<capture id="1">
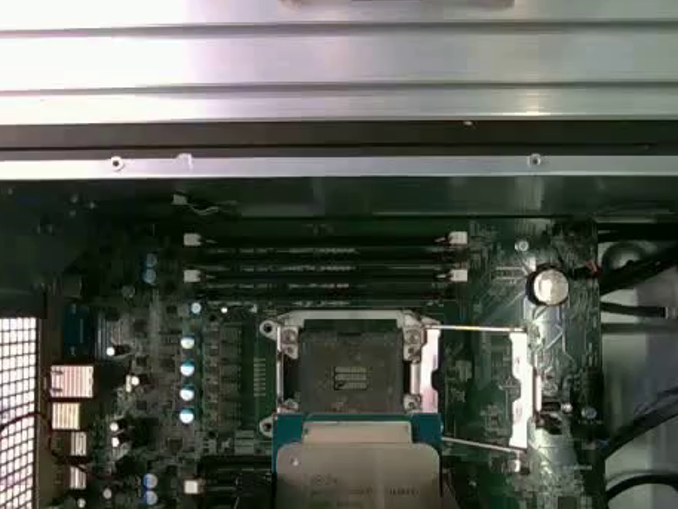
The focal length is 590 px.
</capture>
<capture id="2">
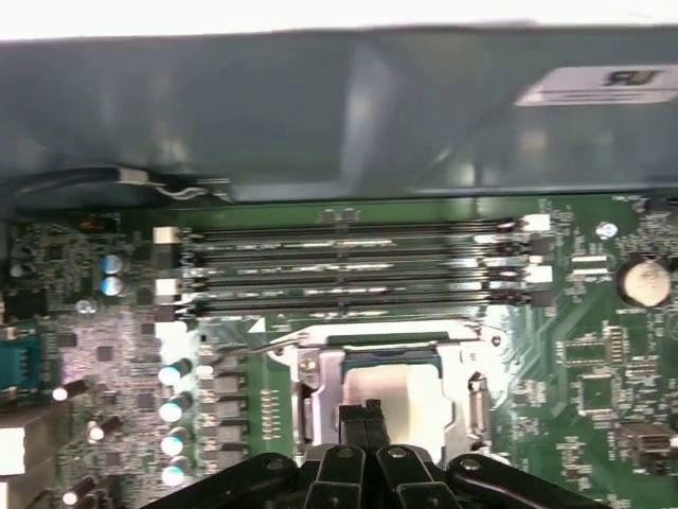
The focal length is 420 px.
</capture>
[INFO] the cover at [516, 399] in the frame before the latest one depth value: 297 mm
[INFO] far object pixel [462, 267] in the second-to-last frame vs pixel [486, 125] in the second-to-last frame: pixel [462, 267] in the second-to-last frame
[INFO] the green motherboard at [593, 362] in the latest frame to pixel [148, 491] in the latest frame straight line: 202 mm
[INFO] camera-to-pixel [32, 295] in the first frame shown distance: 294 mm
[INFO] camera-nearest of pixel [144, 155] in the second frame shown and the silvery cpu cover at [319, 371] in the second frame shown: pixel [144, 155] in the second frame shown
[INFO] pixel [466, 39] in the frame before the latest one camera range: 367 mm
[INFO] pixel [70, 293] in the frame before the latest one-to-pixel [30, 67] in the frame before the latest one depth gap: 49 mm
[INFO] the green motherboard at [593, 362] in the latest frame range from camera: 185 mm
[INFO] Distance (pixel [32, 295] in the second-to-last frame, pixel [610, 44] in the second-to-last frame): 365 mm
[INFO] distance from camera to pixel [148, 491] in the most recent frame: 178 mm
